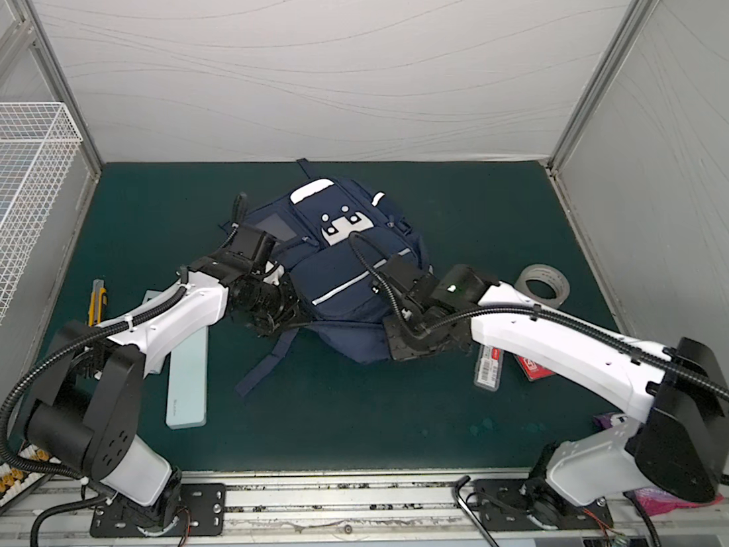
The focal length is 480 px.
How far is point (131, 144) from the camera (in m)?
1.214
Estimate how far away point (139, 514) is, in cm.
68.0
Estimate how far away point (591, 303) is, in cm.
100.3
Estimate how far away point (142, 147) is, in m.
1.230
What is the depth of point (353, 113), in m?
1.167
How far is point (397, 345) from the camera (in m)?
0.729
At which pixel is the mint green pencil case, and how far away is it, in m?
(187, 401), 0.839 m
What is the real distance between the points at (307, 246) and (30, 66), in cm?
68.3
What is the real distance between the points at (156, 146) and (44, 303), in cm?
44.9
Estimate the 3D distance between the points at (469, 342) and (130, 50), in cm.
87.0
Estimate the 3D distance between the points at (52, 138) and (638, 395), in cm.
80.0
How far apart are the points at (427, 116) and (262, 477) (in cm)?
83.9
